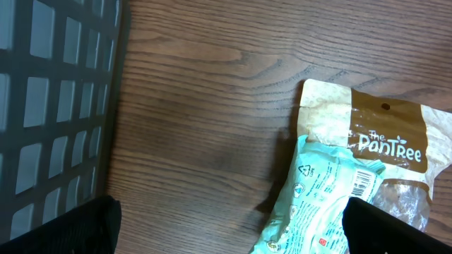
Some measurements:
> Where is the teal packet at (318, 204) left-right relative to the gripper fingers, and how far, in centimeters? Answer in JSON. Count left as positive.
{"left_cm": -7.6}
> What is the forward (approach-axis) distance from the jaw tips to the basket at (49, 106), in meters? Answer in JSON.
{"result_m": 0.050}
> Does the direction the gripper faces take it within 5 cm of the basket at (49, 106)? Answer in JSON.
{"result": false}
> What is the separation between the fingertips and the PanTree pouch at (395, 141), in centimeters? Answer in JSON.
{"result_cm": 17.6}
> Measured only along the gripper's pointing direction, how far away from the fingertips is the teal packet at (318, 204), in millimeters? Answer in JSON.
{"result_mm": 69}
